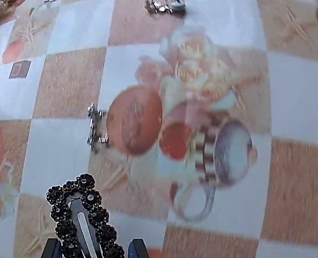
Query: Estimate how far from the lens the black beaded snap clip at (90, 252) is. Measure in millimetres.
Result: 102 mm
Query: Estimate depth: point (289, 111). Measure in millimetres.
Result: 161 mm
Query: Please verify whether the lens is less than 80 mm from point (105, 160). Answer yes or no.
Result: no
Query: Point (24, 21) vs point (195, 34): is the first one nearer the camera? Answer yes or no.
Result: no
